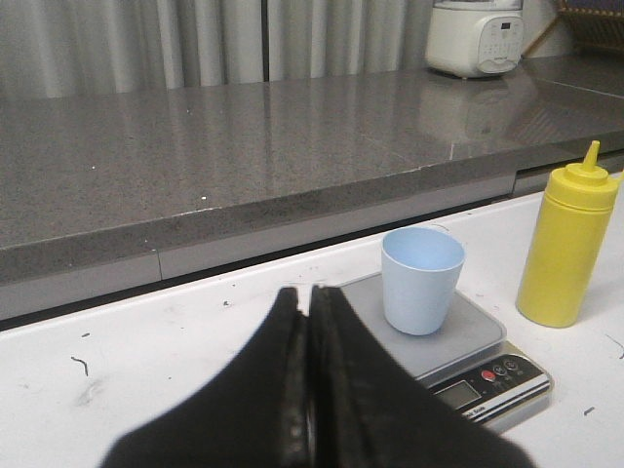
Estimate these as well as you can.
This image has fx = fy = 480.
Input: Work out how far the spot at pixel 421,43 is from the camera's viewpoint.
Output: 1382 mm
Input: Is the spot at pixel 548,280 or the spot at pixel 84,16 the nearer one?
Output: the spot at pixel 548,280
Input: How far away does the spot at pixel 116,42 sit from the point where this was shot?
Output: 1019 mm
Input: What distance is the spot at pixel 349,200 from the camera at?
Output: 649 mm
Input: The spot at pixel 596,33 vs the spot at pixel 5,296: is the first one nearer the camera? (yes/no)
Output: no
